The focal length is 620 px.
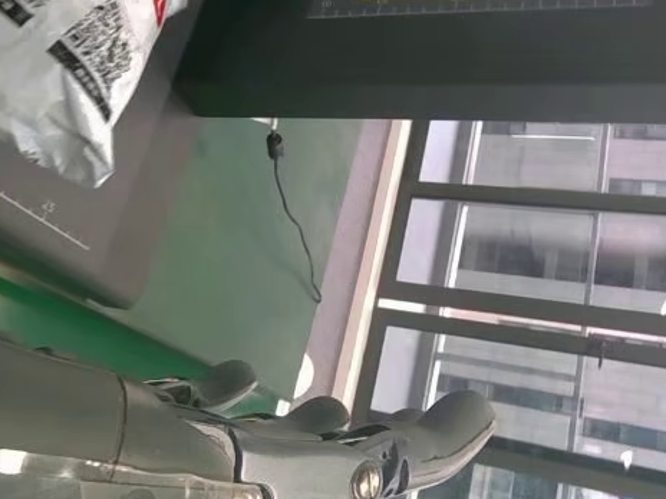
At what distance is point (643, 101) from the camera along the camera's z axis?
0.312 meters

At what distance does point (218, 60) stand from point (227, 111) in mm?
33

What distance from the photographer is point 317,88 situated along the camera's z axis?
0.371m

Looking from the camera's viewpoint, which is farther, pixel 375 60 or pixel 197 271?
pixel 197 271

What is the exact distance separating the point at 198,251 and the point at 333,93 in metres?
0.199

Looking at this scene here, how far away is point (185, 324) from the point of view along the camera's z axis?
50.9cm

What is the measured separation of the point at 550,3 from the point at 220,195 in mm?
296

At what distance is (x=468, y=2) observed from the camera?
0.354m

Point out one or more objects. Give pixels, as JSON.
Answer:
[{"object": "package", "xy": [59, 33]}]

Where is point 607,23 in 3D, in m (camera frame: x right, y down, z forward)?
(0.141, -0.116, 0.320)

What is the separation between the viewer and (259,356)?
64.1 cm

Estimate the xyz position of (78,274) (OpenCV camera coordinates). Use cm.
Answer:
(-15.0, 1.5, 35.9)

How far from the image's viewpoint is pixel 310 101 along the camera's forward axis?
38.3 centimetres

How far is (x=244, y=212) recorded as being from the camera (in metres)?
0.563

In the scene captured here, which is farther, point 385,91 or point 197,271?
point 197,271

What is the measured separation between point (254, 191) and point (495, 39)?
0.292 metres

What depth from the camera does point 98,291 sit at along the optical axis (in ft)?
1.244
